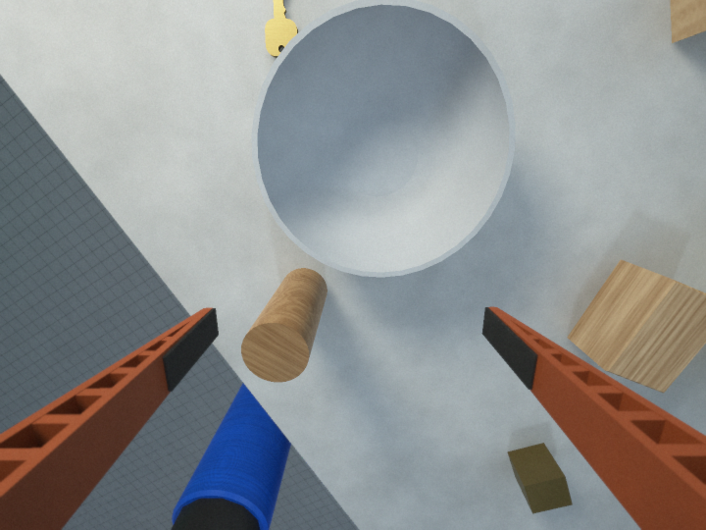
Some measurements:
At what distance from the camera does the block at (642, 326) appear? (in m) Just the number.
0.200

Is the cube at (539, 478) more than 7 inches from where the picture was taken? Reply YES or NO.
YES

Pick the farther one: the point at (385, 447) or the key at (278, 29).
point at (385, 447)

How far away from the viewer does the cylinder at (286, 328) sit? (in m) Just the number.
0.161

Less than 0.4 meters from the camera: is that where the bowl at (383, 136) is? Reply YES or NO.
YES

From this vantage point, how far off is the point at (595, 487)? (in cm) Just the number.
29.7

